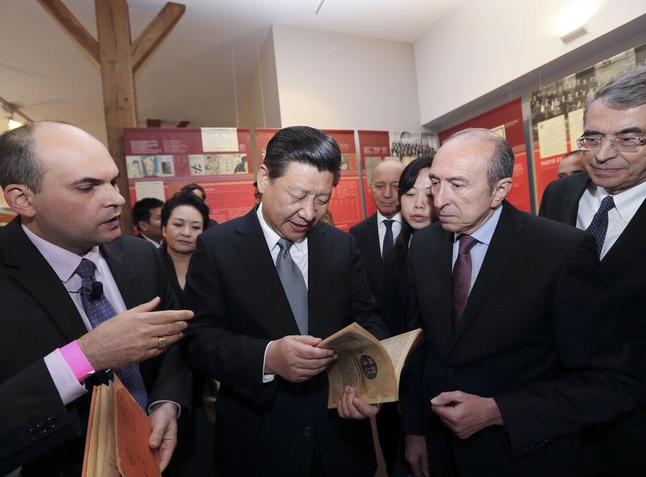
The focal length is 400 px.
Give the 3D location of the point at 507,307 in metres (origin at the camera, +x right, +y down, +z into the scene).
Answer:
(0.60, 0.23, 1.31)

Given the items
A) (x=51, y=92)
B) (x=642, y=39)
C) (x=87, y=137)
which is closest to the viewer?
(x=87, y=137)

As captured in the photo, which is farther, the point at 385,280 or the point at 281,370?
the point at 385,280

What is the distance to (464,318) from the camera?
1.35 m

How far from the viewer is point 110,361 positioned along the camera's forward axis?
1.13 metres

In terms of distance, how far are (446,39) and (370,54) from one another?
1.14 meters

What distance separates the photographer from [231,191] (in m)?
4.91

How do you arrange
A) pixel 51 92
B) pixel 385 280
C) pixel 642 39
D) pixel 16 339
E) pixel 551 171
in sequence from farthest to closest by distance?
pixel 51 92 → pixel 551 171 → pixel 642 39 → pixel 385 280 → pixel 16 339

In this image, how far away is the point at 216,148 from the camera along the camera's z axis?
16.0ft

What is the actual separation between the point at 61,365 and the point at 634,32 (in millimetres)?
4980

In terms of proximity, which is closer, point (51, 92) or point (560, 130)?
point (560, 130)

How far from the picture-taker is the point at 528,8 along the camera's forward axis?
4344 millimetres

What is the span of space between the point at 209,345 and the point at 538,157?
4.46 meters

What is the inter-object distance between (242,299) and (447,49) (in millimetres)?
5479

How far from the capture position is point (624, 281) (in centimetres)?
144

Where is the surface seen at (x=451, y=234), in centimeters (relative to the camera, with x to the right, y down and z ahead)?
(53, -2, 166)

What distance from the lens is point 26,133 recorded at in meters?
1.28

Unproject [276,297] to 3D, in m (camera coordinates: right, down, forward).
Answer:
(-0.17, 0.22, 1.49)

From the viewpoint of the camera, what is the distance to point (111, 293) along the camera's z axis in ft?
4.74

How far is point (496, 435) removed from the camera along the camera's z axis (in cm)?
133

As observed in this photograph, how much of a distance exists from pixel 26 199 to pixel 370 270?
2.12 m

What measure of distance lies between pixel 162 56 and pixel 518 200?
5793 mm

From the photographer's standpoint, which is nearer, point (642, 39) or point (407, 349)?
point (407, 349)
